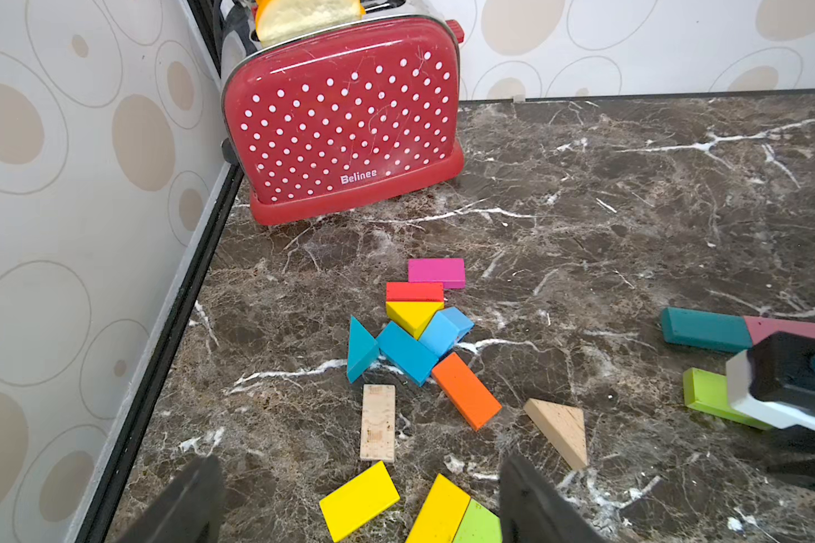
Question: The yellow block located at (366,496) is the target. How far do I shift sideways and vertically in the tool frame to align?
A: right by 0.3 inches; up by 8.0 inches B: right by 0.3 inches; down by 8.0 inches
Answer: B

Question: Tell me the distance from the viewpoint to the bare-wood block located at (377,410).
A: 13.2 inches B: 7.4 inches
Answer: A

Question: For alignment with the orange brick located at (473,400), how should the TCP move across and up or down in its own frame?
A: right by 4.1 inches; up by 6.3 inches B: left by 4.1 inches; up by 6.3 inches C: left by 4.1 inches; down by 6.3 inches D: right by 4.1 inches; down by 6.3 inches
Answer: D

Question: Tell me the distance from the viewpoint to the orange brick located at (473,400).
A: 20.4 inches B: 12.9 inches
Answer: B

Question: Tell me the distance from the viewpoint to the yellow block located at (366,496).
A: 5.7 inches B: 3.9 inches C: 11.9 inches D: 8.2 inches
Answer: C

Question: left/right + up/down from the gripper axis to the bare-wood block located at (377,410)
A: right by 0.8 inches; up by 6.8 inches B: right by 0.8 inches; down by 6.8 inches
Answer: B

